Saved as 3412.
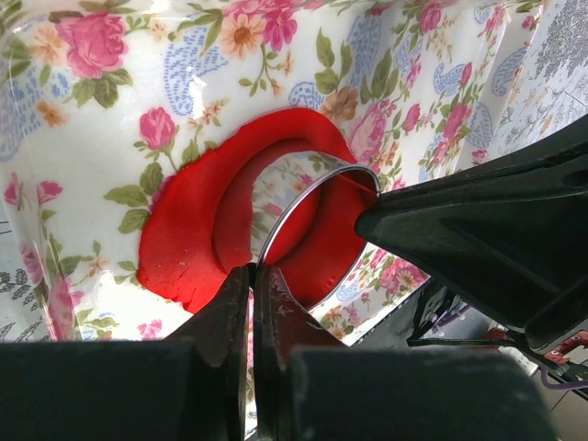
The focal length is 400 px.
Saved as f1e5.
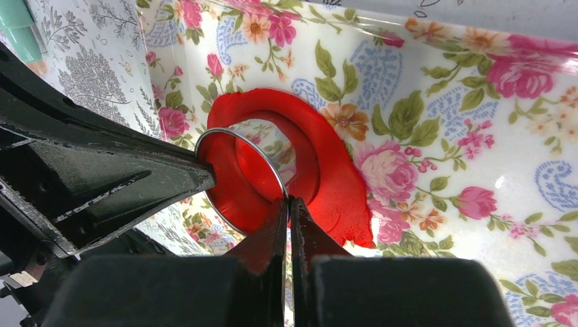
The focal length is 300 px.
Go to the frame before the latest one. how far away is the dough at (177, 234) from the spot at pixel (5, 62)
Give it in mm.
78
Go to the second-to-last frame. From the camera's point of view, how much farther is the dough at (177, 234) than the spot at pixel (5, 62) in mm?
61
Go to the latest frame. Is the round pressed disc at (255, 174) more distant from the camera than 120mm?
yep
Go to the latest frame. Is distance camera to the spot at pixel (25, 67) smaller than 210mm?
yep
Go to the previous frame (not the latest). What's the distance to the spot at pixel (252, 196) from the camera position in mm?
146
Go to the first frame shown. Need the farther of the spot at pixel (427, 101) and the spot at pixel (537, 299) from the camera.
spot at pixel (427, 101)
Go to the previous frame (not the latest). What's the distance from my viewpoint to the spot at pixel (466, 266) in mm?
170
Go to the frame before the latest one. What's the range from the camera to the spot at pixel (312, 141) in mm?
172
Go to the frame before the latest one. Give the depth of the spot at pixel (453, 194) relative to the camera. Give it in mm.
159
